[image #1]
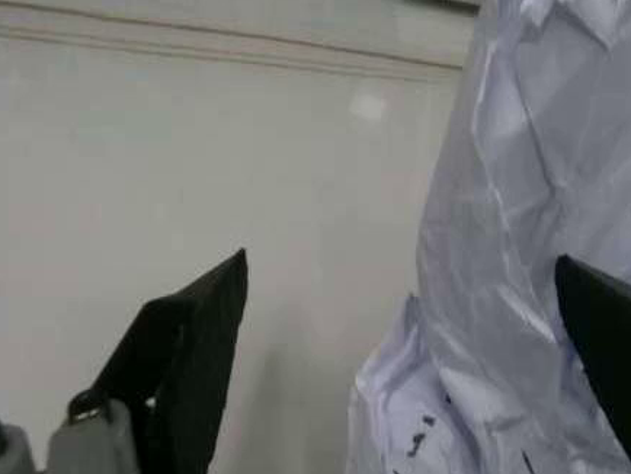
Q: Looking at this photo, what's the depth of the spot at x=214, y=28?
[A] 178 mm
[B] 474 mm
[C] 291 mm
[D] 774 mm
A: [C]
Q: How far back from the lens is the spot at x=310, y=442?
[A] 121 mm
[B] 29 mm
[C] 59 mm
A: [A]
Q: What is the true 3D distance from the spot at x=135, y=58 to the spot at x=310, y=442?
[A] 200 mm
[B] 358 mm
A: [A]
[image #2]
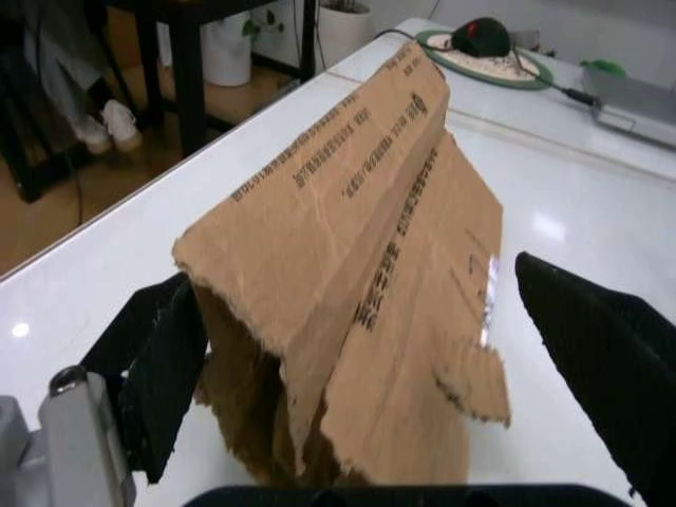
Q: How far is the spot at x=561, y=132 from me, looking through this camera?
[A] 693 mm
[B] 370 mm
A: [B]
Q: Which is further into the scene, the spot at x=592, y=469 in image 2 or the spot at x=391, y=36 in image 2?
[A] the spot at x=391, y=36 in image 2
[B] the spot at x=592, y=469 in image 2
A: [A]
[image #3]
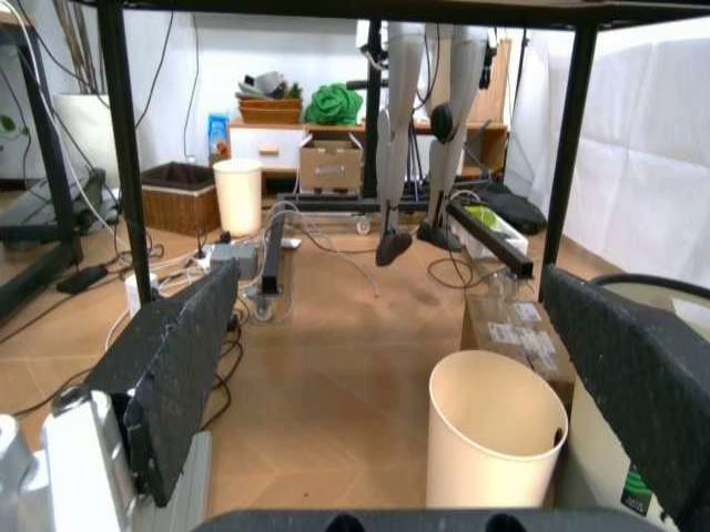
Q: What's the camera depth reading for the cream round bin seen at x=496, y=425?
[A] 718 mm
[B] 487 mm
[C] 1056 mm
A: [A]
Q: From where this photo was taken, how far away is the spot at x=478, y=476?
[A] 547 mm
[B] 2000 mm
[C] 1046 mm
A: [A]
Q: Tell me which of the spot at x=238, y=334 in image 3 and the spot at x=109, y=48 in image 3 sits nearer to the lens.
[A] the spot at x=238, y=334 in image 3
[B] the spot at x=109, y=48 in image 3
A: [B]
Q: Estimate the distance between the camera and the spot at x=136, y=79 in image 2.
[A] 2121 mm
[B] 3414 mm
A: [A]
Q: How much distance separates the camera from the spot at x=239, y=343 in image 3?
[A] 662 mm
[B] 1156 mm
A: [B]
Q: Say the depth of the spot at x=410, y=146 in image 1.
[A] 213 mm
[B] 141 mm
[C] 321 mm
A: [A]
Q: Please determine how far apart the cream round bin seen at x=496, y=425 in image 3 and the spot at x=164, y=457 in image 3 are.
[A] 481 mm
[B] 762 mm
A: [B]
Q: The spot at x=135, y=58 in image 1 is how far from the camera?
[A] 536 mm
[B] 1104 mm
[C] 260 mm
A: [C]
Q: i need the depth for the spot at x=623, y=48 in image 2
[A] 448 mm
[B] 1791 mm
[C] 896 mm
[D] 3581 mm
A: [B]
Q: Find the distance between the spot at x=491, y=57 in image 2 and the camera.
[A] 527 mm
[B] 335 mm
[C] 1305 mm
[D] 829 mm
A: [A]
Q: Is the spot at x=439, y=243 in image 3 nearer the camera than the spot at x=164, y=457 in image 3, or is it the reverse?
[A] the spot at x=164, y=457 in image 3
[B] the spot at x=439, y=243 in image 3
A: [A]
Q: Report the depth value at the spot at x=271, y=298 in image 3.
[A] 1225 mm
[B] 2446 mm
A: [A]
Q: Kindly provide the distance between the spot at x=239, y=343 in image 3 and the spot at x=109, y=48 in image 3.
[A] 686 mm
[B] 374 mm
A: [A]
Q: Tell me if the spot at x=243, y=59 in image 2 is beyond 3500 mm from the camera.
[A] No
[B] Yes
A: [A]
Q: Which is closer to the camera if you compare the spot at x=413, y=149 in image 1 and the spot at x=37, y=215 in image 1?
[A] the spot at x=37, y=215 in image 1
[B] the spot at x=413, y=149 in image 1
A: [A]
